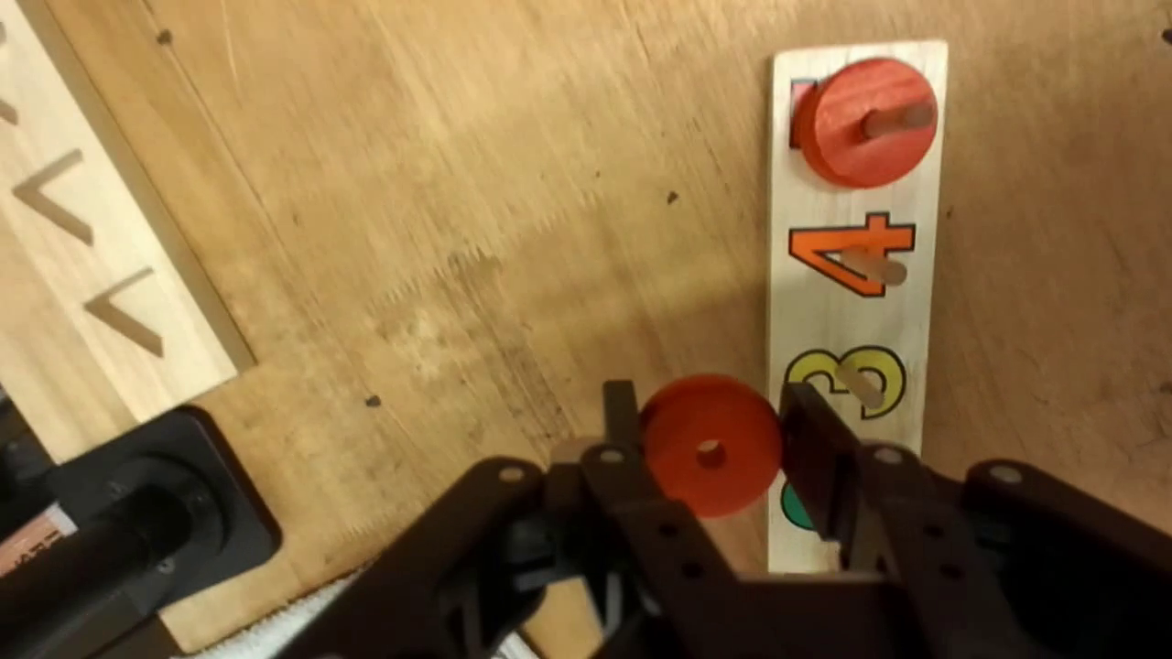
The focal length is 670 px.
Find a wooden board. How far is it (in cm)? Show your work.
Location: (848, 323)
Edges: (770, 240), (934, 246)
Apparent size = √((934 - 770)² + (246 - 240)²) = 164 px
True size ≈ 5.4 cm
Distance = focal length × true size / apparent size = 670 × 5.4 / 164 = 22.1 cm
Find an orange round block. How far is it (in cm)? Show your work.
Location: (710, 419)
Edges: (705, 375), (721, 514)
Apparent size = √((721 - 705)² + (514 - 375)²) = 140 px
True size ≈ 3.5 cm
Distance = focal length × true size / apparent size = 670 × 3.5 / 140 = 16.8 cm
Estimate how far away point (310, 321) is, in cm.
26.7
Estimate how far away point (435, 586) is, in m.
0.091
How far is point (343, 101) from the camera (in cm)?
24.5
